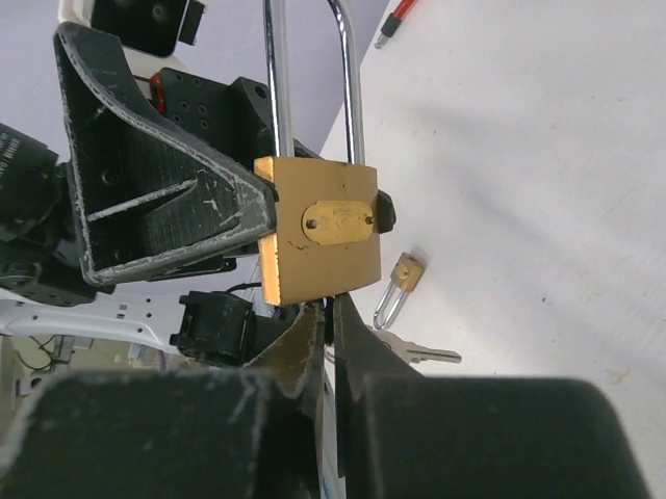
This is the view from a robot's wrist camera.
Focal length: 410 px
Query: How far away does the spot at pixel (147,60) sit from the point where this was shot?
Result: Approximately 8.0 inches.
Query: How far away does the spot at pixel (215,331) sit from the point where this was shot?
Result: Approximately 18.0 inches.
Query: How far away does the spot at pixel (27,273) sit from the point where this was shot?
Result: Approximately 10.2 inches.
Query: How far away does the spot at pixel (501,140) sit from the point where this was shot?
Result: Approximately 12.1 inches.
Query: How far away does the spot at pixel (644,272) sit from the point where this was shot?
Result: Approximately 7.7 inches.
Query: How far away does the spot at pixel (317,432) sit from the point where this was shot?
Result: Approximately 2.2 inches.
